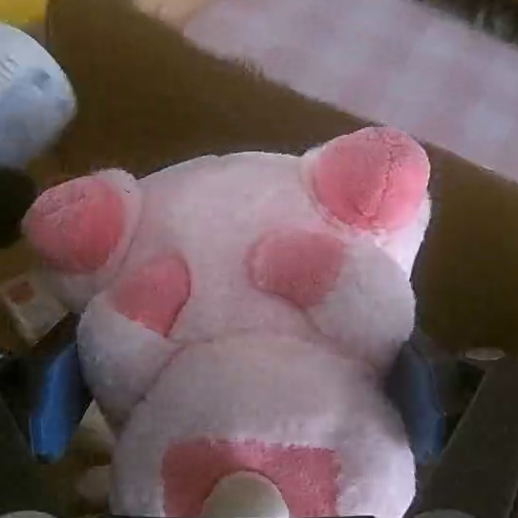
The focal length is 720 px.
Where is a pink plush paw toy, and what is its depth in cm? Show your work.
Location: (245, 302)
Edge pixels: (82, 316), (408, 334)
Apparent size = √((408 − 82)² + (334 − 316)²) = 326 px
Actual size ≈ 5.5 cm
Depth = focal length × actual size / apparent size = 720 × 5.5 / 326 = 12.1 cm
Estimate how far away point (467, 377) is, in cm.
9.6
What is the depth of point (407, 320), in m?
0.116
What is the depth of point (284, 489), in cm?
9.7
